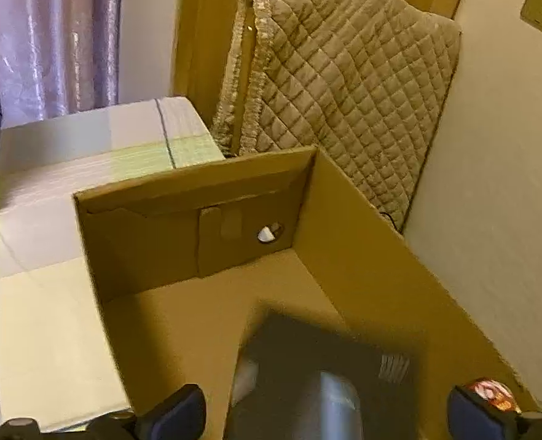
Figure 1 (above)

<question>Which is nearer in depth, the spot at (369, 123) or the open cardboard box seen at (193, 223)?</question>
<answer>The open cardboard box seen at (193, 223).</answer>
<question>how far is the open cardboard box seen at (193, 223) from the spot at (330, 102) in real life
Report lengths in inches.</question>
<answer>16.3 inches.</answer>
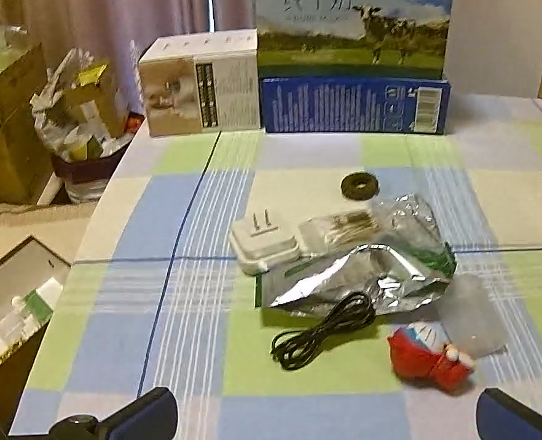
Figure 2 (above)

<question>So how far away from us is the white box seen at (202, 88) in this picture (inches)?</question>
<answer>26.5 inches.</answer>
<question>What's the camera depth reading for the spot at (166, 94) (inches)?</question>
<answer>26.7 inches.</answer>
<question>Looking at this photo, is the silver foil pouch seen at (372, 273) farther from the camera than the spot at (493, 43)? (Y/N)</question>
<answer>N.</answer>
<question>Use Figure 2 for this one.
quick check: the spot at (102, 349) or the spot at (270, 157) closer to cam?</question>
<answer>The spot at (102, 349).</answer>
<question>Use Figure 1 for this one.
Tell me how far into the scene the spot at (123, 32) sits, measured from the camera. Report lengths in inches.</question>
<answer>49.0 inches.</answer>
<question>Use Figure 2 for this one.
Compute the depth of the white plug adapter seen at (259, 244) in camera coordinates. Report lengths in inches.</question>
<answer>18.0 inches.</answer>
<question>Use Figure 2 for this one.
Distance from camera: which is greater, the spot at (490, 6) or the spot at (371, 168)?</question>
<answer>The spot at (490, 6).</answer>
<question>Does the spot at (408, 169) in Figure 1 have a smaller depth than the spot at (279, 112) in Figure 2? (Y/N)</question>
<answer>N.</answer>
